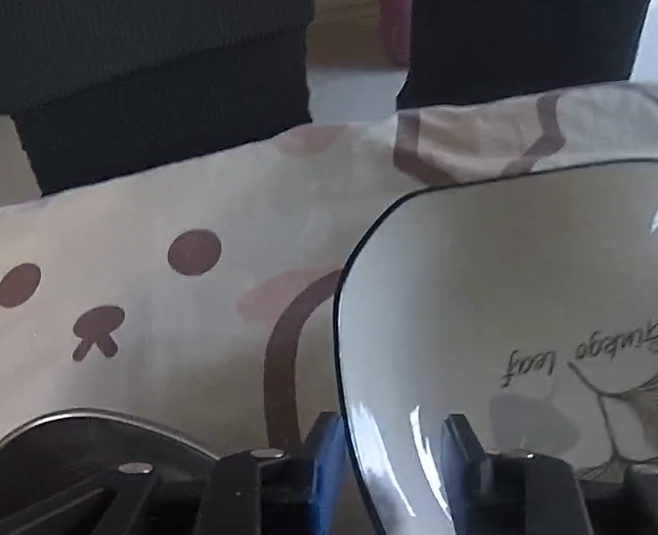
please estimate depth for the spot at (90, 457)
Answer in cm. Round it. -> 18 centimeters
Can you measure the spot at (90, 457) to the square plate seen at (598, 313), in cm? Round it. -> 17 centimeters
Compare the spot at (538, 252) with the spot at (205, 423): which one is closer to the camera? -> the spot at (538, 252)
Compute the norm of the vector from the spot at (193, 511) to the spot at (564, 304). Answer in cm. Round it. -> 14 centimeters
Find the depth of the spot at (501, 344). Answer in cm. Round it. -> 18 centimeters
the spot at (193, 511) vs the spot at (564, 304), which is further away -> the spot at (564, 304)
